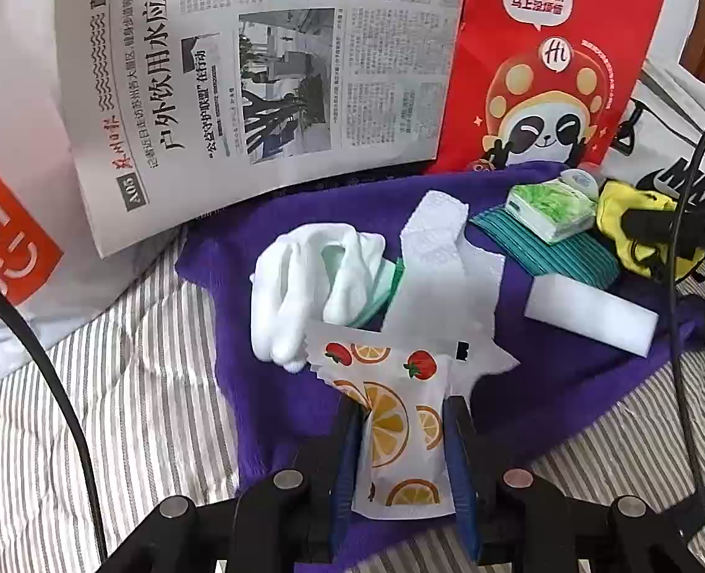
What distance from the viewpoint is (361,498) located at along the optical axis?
100 millimetres

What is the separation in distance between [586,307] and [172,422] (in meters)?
0.253

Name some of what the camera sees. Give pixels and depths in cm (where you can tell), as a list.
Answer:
- white sponge block [589,317]: 19.2 cm
- purple towel [567,382]
- teal cloth [555,251]: 26.6 cm
- red paper bag [549,42]: 24.0 cm
- green tissue pack [549,206]: 25.5 cm
- striped sheet [117,407]: 19.7 cm

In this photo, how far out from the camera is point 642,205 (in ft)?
0.552

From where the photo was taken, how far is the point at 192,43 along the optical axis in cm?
18.0

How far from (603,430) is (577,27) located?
1.075ft

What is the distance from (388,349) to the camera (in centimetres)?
12.1

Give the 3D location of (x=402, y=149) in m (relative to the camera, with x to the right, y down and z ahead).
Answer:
(0.037, -0.108, 0.284)

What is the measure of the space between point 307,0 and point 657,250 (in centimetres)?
25.8

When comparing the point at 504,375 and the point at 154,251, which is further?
the point at 154,251

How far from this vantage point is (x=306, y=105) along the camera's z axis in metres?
0.235

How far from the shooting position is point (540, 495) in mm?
61

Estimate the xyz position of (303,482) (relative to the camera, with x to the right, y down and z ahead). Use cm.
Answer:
(-1.1, 4.1, 7.2)

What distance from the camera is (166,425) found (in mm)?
193

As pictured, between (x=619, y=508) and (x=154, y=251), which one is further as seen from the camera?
(x=154, y=251)

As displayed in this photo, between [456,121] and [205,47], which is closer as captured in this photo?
[205,47]

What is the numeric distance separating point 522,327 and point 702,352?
202 millimetres

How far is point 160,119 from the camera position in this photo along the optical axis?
0.623 feet
